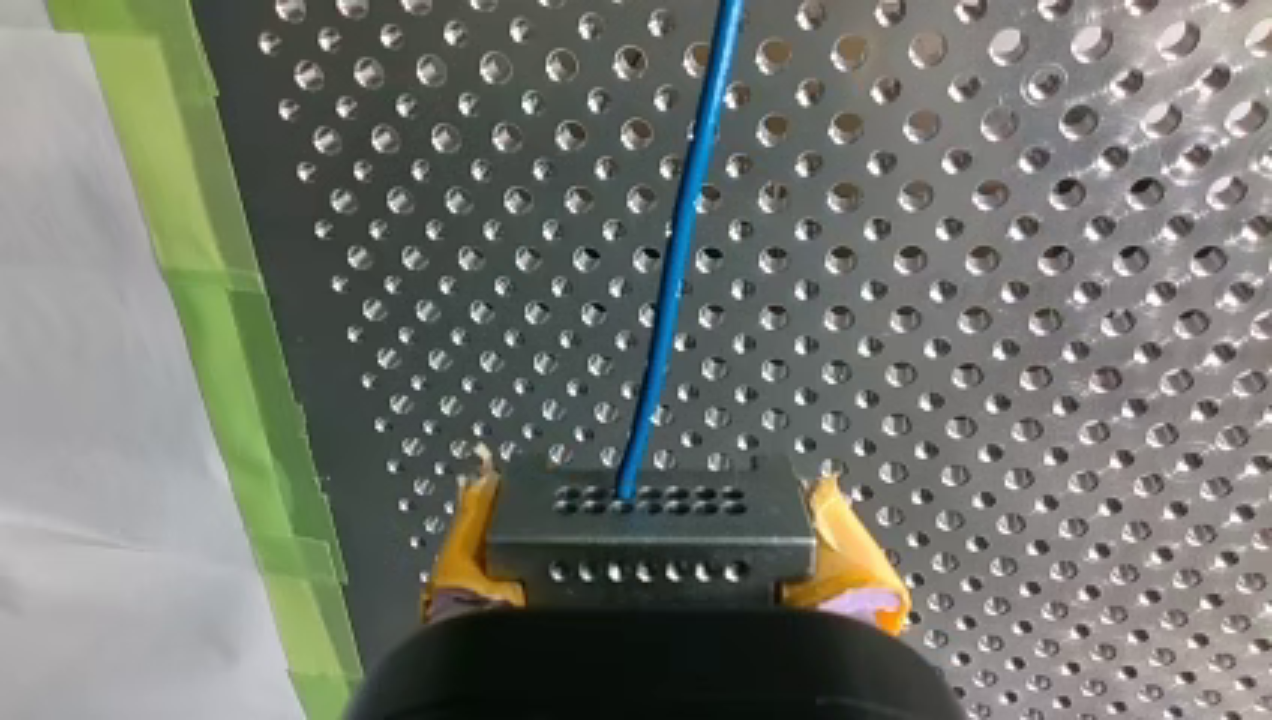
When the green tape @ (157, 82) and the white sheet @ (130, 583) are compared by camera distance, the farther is the white sheet.
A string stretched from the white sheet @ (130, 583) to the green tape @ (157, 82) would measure 0.27 meters.
